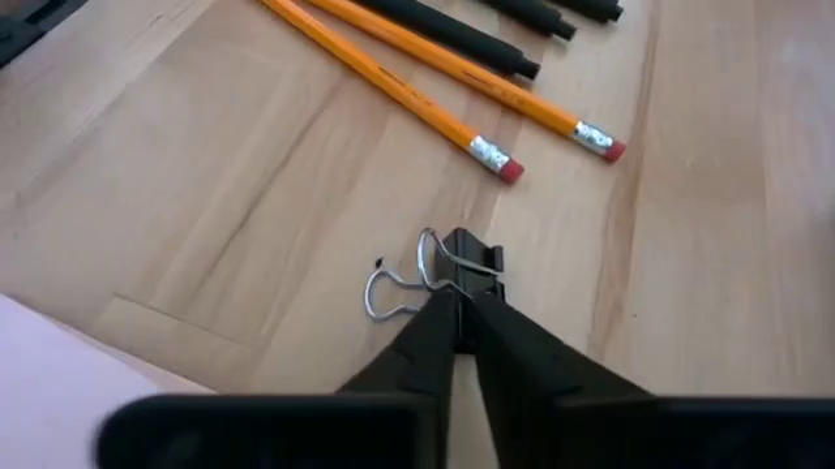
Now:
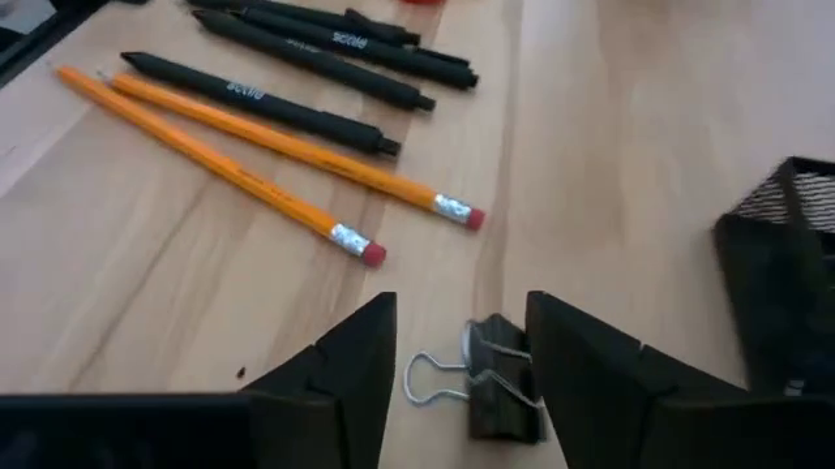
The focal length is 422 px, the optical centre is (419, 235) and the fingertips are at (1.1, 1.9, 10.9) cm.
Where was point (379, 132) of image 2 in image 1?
[518, 51]
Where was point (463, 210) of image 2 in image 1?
[604, 140]
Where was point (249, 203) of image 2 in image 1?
[384, 105]
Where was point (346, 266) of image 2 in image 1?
[480, 180]
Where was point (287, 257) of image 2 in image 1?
[422, 162]
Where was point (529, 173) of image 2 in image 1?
[666, 117]
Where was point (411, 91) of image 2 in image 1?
[552, 14]
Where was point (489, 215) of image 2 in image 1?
[626, 151]
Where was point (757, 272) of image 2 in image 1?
out of view
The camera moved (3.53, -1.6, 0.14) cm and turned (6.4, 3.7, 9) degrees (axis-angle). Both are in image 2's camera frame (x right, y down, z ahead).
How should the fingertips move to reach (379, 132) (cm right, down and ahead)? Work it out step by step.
Same point in image 1: (518, 51)
Lens distortion: small
With the camera's turn undone = (518, 51) rotated by (-6.4, -3.7, -9) degrees = (462, 96)
Shift in x = 462 - 379 = 83 px
Pixels from centre = 462 - 419 = 43 px
Depth = (focal length * move right - pixels from centre * move ahead) / shift = (422 * 3.53 - 43 * 0.14) / 83 = (1489.66 - 6.02) / 83 = 1483.64 / 83 = 17.9 cm
Right of the camera = (x - centre x) * depth / focal length = (379 - 419) * 17.9 / 422 = -1.7 cm
Down from the camera = (y - centre y) * depth / focal length = (132 - 235) * 17.9 / 422 = -4.4 cm
Offset = (right, down, depth) - fingertips = (-1.7, -4.4, 17.9) - (1.1, 1.9, 10.9) = (-2.8, -6.3, 7.0) cm
Between the fingers? no
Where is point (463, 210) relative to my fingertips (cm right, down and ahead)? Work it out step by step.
Same point in image 1: (604, 140)
Lens distortion: small
With the camera's turn undone = (604, 140) rotated by (-6.4, -3.7, -9) degrees = (556, 166)
Shift in x = 556 - 463 = 93 px
Pixels from centre = 556 - 419 = 137 px
Depth = (focal length * move right - pixels from centre * move ahead) / shift = (422 * 3.53 - 137 * 0.14) / 93 = (1489.66 - 19.18) / 93 = 1470.48 / 93 = 15.8 cm
Right of the camera = (x - centre x) * depth / focal length = (463 - 419) * 15.8 / 422 = 1.6 cm
Down from the camera = (y - centre y) * depth / focal length = (210 - 235) * 15.8 / 422 = -0.9 cm
Offset = (right, down, depth) - fingertips = (1.6, -0.9, 15.8) - (1.1, 1.9, 10.9) = (0.5, -2.8, 4.9) cm
Between the fingers? no
